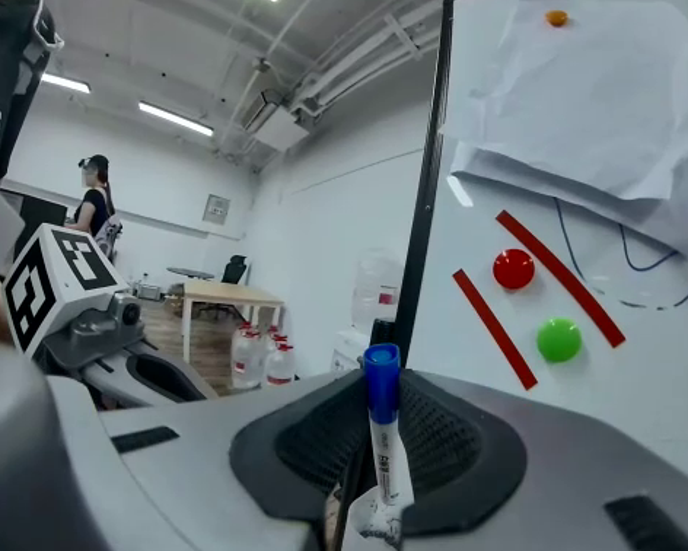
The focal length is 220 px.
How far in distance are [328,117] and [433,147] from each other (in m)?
3.068

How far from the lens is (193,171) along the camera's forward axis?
3.794m

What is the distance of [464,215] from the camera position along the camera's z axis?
16.6 centimetres

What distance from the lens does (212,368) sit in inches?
84.47

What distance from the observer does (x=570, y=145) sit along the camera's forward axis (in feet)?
0.296

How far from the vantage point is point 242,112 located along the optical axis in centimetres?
272.1

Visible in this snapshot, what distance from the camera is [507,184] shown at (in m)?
0.138

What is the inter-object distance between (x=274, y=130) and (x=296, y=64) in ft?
3.078

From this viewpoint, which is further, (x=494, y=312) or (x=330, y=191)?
(x=330, y=191)

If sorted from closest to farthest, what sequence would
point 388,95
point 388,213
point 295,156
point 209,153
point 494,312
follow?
point 494,312 < point 388,213 < point 388,95 < point 295,156 < point 209,153

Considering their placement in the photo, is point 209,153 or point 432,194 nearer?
point 432,194

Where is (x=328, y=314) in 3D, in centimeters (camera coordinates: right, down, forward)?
(-13.3, 32.8, 188.2)

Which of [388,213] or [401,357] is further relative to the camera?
[388,213]

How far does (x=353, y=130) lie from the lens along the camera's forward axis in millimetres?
2045

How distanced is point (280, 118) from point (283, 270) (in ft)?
6.134

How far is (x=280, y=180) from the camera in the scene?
3.426 metres

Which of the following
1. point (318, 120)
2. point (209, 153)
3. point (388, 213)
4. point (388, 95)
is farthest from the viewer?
point (209, 153)

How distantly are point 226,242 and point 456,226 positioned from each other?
4852 mm

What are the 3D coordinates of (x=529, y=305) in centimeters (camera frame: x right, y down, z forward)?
(12.9, 2.3, 12.0)

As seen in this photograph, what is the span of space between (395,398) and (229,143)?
16.036 feet

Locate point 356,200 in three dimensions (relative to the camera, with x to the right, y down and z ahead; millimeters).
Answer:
(95, -641, 1815)

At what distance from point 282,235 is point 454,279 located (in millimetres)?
2968

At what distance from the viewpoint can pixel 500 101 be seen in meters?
0.133
